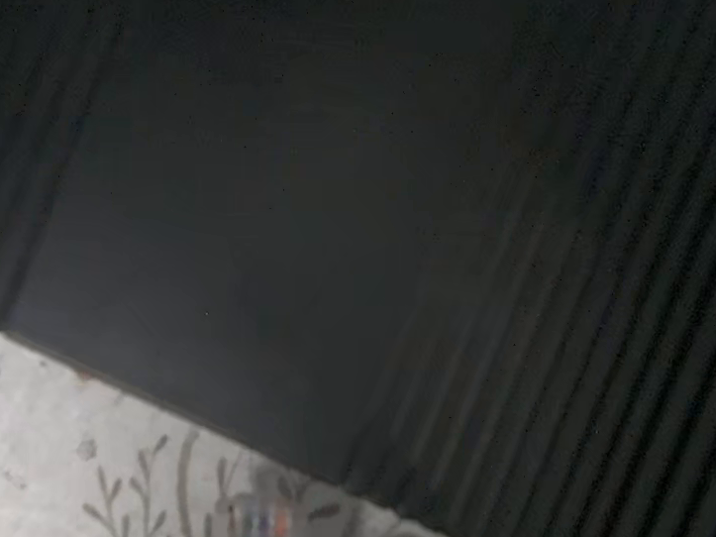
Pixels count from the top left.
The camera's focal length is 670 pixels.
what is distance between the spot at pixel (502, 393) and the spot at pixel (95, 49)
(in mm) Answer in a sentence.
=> The distance of the spot at pixel (502, 393) from the spot at pixel (95, 49) is about 56 millimeters.
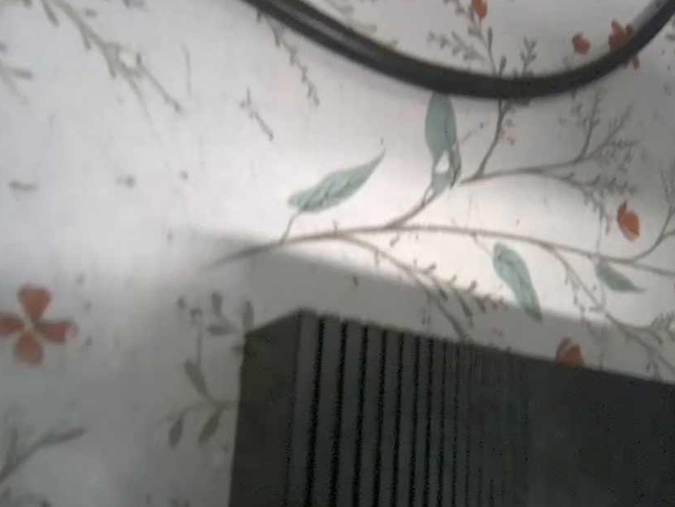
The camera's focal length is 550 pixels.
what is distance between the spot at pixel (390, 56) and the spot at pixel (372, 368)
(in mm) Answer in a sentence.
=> The distance of the spot at pixel (390, 56) from the spot at pixel (372, 368) is about 77 millimeters.
